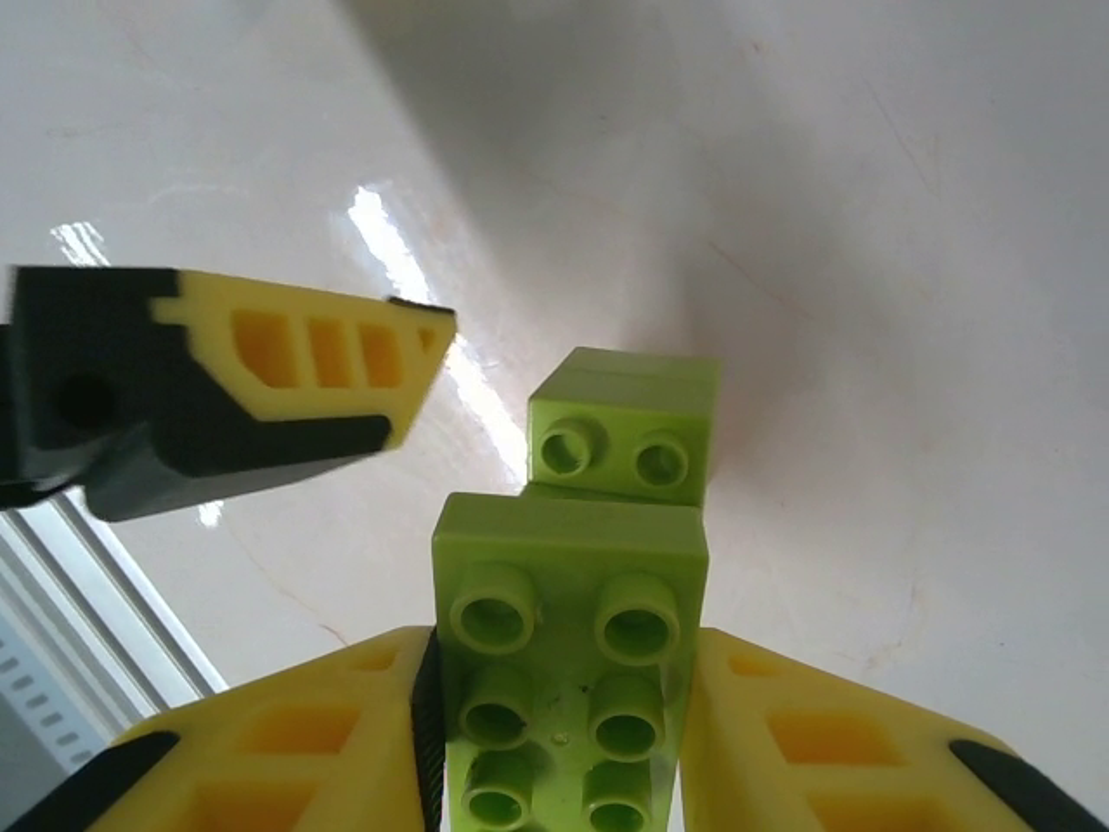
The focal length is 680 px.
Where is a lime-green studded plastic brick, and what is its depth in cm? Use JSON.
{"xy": [617, 420], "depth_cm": 11.1}
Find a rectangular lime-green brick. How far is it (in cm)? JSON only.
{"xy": [567, 598], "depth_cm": 8.2}
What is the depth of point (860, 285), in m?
0.167
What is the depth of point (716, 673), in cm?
7.6
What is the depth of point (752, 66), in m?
0.158
